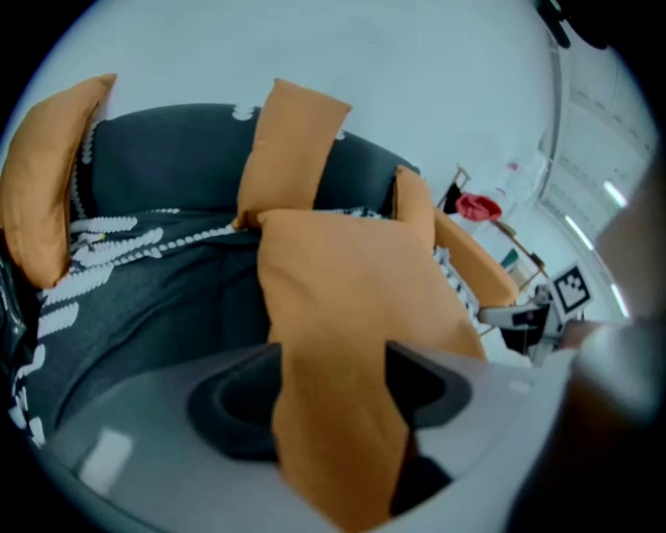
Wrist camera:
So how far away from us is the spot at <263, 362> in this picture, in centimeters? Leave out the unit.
6.6
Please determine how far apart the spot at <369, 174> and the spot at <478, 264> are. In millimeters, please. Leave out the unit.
523
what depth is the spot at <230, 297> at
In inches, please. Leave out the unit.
8.8
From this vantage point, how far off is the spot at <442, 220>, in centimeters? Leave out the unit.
58.3
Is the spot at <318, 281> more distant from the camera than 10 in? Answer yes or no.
No
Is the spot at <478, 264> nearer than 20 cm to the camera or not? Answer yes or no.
No
